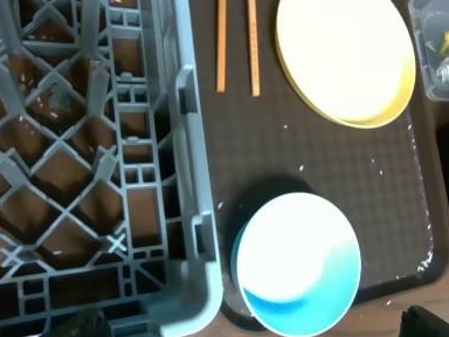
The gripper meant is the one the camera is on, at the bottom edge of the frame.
whats the distance to the bowl @ 297,250 from the gripper fingers -> Around 10.7 inches
In the image from the wrist camera, what shift lines the gripper up on the yellow plate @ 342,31? -> Right 4.1 inches, up 1.9 inches
Tell me how much farther the gripper must advance to line up with the yellow plate. -> Around 15.5 inches
